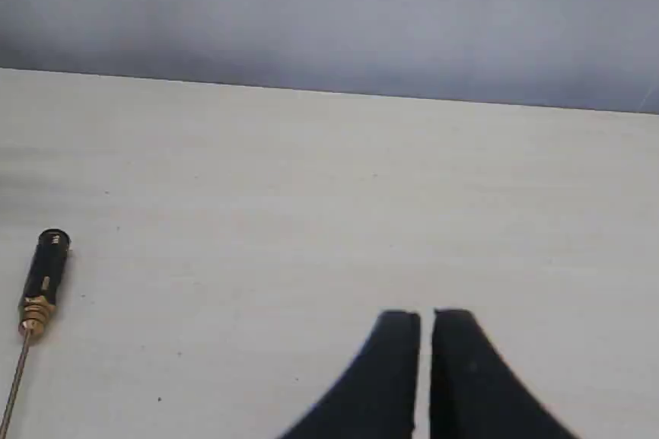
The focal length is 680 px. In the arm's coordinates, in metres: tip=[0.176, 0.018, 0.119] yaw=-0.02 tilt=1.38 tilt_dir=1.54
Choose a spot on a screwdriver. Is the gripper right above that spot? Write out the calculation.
Screwdriver: pixel (36, 305)
Where the gripper would land: below the image
Error right in the image: about -0.195 m
Error up in the image: about 0.195 m
Image right, in the arm's axes = (cos(yaw), sin(yaw)) = (cos(-0.02), sin(-0.02)) = (1.000, -0.020)
Image up, in the arm's axes = (-sin(yaw), cos(yaw)) = (0.020, 1.000)
Move = error right * image right + error up * image up = -0.195 * (1.000, -0.020) + 0.195 * (0.020, 1.000) = (-0.191, 0.199) m
New position = tip + move = (0.176, 0.018) + (-0.191, 0.199) = (-0.015, 0.217) m
Distance to move = sqrt((-0.191)^2 + 0.199^2) = 0.276 m
Lined up (within 0.02 m)? 0.276 >= 0.02, so no
